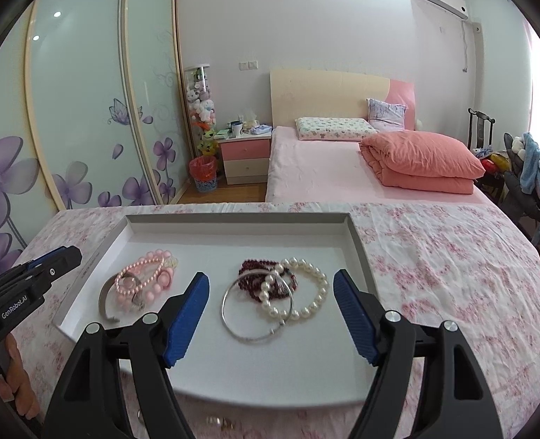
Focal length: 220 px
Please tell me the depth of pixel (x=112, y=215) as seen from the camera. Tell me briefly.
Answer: Around 0.4 m.
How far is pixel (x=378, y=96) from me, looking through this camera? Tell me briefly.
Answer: Close to 1.7 m.
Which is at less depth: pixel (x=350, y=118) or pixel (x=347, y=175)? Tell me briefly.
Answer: pixel (x=347, y=175)
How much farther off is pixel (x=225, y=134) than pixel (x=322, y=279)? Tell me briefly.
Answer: 1.6 m farther.
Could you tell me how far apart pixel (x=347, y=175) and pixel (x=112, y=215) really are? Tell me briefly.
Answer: They're about 1.1 m apart.
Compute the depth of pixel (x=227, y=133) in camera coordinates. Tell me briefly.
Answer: 1.8 m from the camera.
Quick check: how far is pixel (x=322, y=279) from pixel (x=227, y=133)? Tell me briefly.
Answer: I get 1.9 m.
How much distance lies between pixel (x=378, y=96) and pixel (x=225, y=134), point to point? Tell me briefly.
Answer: Around 1.5 m.
